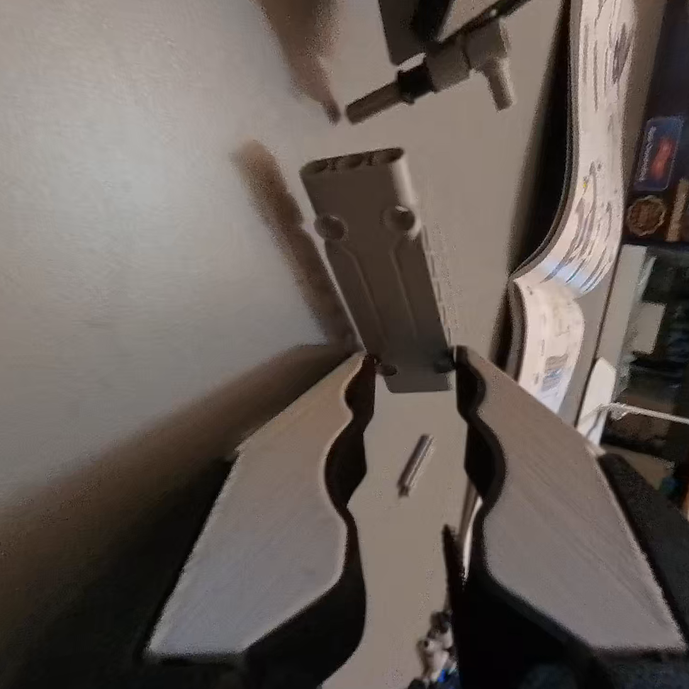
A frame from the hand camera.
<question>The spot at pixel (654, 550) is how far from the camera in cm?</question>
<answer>6.6 cm</answer>
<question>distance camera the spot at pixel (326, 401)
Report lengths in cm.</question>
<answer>11.1 cm</answer>
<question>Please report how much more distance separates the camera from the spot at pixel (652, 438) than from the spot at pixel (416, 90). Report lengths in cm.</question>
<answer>168.6 cm</answer>
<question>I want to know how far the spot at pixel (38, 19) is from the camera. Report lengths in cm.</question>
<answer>8.3 cm</answer>
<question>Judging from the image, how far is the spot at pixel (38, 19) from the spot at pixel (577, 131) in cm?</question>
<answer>20.9 cm</answer>
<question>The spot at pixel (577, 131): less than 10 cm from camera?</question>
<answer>no</answer>
